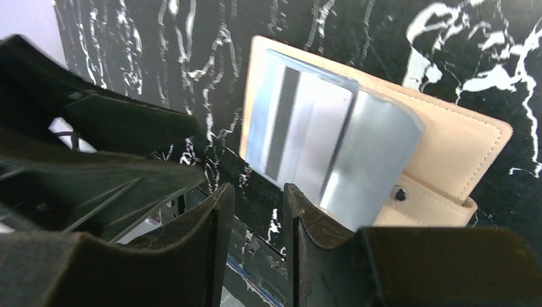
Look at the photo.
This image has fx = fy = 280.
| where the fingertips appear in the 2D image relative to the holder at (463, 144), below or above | Below. |
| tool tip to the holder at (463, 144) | 105 mm. |
